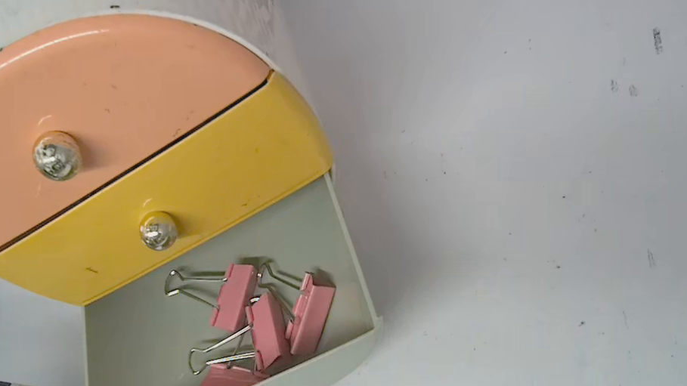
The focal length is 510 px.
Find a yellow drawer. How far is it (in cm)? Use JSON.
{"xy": [252, 155], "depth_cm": 30.1}
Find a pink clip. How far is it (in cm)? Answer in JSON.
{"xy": [227, 318], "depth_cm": 38.5}
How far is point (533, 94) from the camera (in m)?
0.380
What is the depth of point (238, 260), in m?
0.408
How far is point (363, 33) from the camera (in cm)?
46.7
